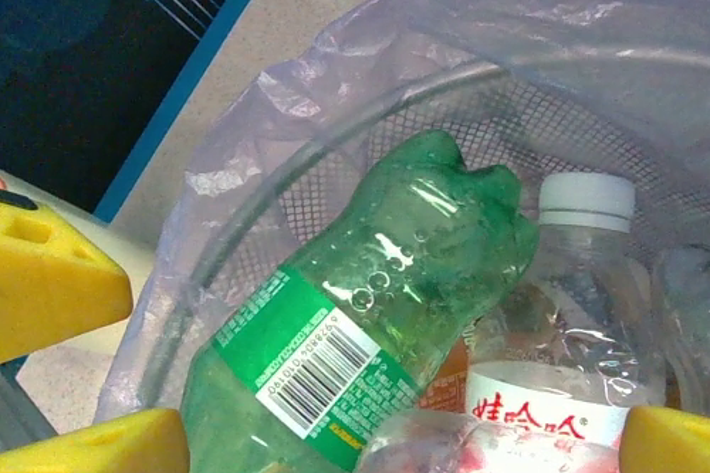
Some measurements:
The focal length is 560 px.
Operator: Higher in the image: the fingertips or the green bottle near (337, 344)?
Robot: The green bottle near (337, 344).
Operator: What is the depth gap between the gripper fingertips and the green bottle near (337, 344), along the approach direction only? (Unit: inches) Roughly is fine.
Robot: Approx. 2 inches.
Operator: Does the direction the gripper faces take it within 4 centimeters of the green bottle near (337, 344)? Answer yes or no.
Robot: Yes
